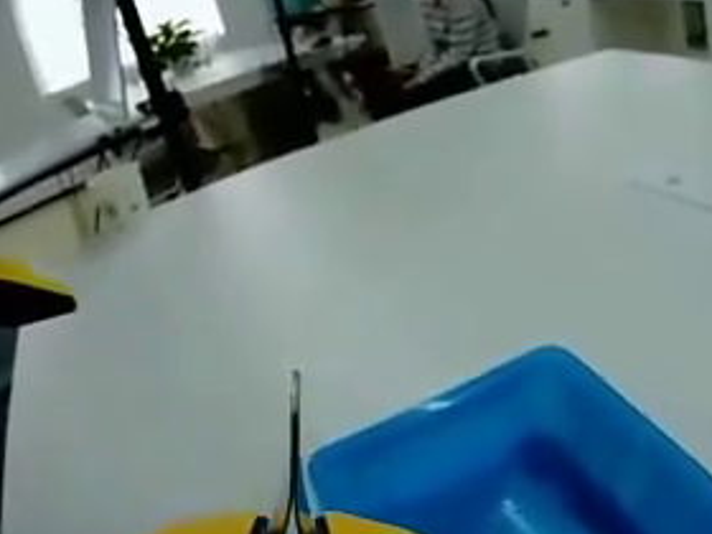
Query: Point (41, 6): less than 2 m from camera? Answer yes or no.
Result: No
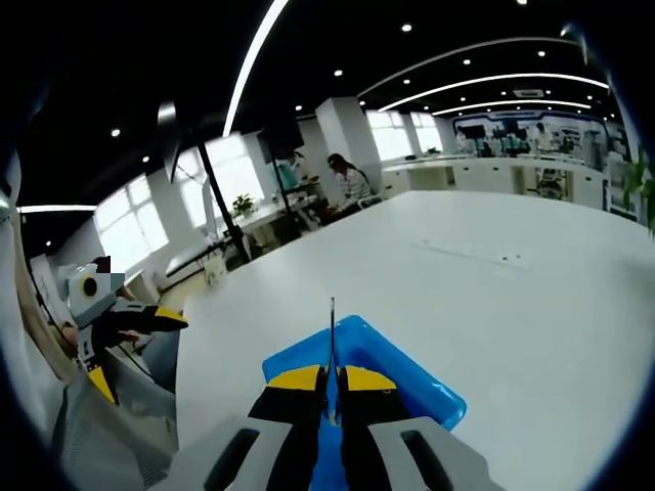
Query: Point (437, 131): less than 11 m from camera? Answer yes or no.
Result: Yes
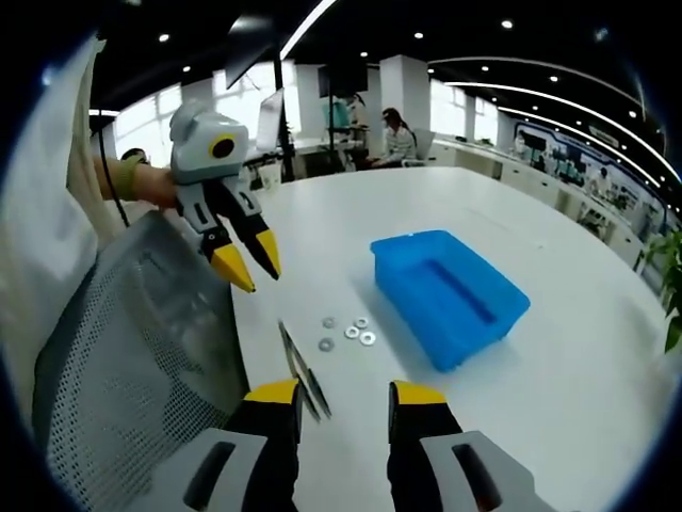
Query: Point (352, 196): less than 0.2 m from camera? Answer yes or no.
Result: No
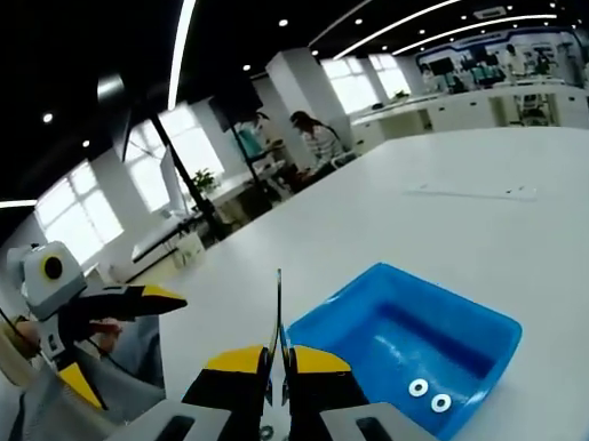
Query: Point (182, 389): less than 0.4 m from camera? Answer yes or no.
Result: Yes
